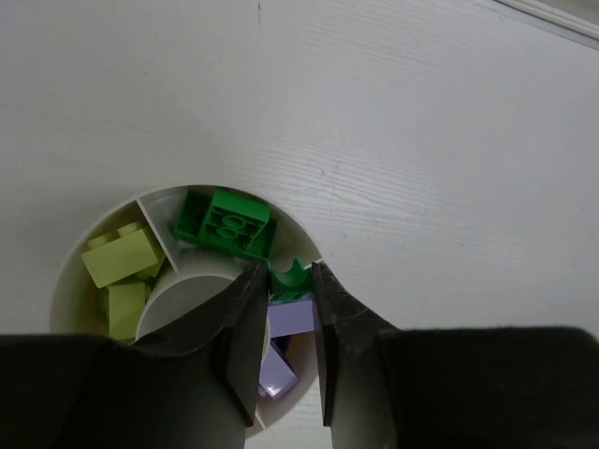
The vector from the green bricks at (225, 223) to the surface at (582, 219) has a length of 383 mm.
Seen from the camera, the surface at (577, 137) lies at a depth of 372 mm.
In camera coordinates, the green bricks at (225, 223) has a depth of 206 mm.
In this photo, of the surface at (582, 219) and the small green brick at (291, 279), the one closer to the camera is the small green brick at (291, 279).
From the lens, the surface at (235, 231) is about 213 mm away.
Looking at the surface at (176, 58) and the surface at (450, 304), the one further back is the surface at (450, 304).
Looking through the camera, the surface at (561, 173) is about 370 mm away.
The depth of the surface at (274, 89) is 286 mm.
